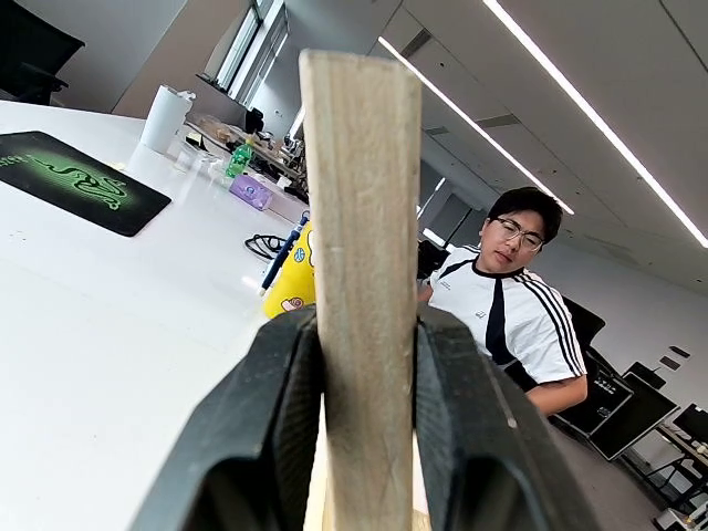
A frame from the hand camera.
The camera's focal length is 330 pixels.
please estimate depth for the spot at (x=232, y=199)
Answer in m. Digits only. 1.062
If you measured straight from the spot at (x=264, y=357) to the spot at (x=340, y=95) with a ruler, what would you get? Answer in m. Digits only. 0.055
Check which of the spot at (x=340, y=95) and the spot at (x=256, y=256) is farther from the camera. spot at (x=256, y=256)
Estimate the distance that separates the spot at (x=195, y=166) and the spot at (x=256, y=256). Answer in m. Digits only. 0.594
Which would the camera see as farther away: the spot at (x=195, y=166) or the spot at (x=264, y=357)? spot at (x=195, y=166)
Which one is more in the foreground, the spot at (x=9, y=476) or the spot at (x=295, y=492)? spot at (x=295, y=492)
